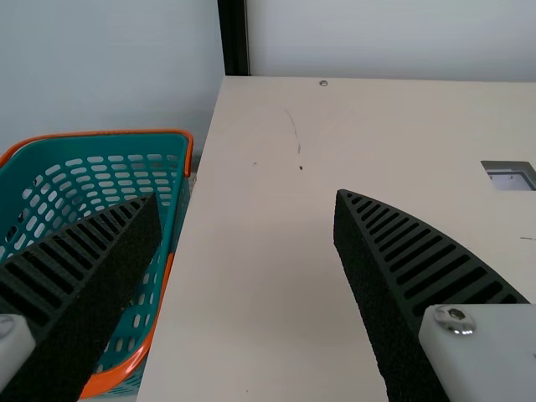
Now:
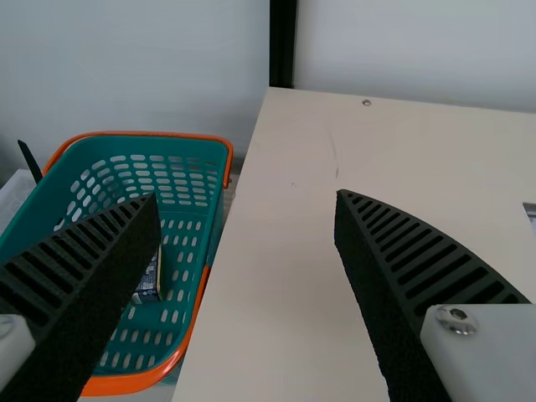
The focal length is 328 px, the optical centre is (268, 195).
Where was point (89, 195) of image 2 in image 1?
[44, 202]
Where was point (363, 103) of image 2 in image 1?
[320, 84]
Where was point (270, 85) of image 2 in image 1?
[226, 74]
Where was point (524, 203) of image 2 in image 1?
[483, 162]
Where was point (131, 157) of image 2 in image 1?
[88, 159]
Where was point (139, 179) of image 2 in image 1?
[99, 183]
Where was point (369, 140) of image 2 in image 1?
[329, 117]
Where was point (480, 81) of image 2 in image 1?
[430, 56]
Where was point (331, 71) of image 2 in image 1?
[286, 57]
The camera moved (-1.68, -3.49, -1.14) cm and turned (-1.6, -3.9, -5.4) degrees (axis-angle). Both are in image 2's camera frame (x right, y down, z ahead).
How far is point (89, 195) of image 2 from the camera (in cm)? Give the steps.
Same point in image 1: (44, 202)
Lens distortion: small
Corrected for the turn = (44, 202) rotated by (1.6, 3.9, 5.4) degrees = (76, 174)
Shift in y = 174 - 195 = -21 px
Pixels from centre = 174 - 195 = -21 px
Depth = (focal length * move down - pixels from centre * move ahead) / shift = (328 * (-3.49) - (-21) * (-1.14)) / (-21) = (-1144.72 - 23.94) / (-21) = -1168.66 / (-21) = 55.7 cm
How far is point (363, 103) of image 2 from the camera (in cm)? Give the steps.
Same point in image 1: (320, 84)
Lens distortion: small
Corrected for the turn = (320, 84) rotated by (1.6, 3.9, 5.4) degrees = (355, 79)
Shift in y = 79 - 103 = -24 px
Pixels from centre = 79 - 195 = -116 px
Depth = (focal length * move down - pixels from centre * move ahead) / shift = (328 * (-3.49) - (-116) * (-1.14)) / (-24) = (-1144.72 - 132.24) / (-24) = -1276.96 / (-24) = 53.2 cm
